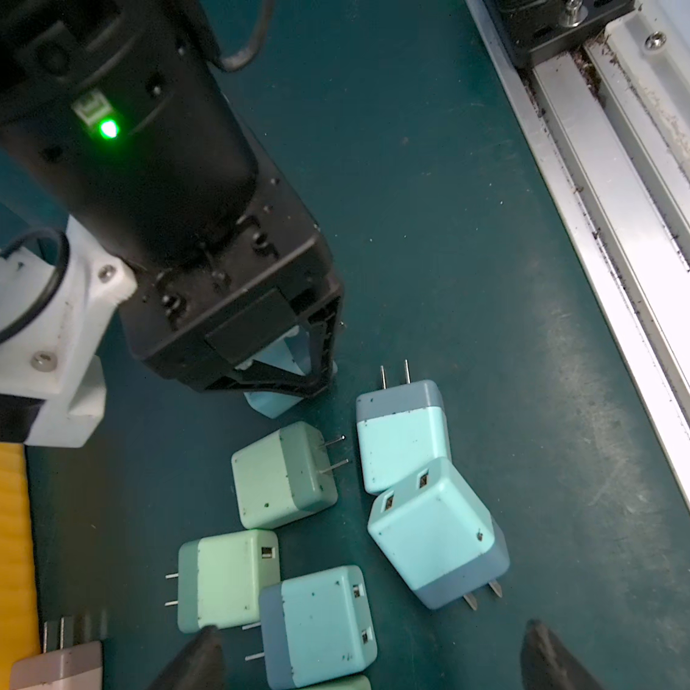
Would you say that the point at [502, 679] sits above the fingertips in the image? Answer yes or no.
No.
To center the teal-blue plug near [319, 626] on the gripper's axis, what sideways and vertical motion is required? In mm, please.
It's 23 mm to the left and 75 mm down in the gripper's frame.
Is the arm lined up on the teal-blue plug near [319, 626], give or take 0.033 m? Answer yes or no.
no
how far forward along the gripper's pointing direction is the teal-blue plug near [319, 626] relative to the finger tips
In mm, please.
I'd say 50 mm.
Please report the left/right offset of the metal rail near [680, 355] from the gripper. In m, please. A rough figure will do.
Something like 0.14 m to the right.
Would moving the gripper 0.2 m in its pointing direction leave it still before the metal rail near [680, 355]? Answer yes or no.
no
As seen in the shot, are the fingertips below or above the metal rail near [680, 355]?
The fingertips appear below the metal rail near [680, 355] in the shot.
